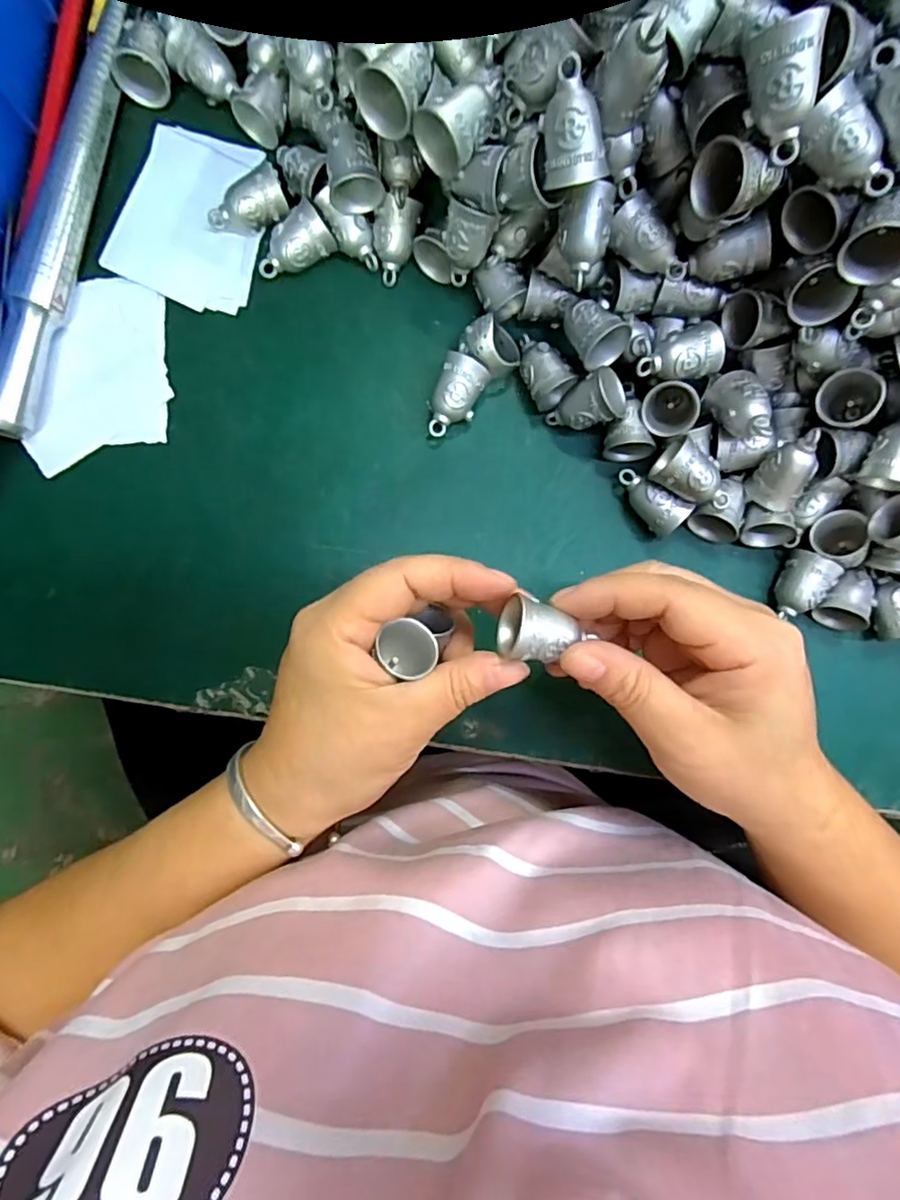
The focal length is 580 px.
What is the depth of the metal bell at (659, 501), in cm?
28.8
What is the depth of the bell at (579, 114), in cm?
21.6
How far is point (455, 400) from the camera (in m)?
0.28
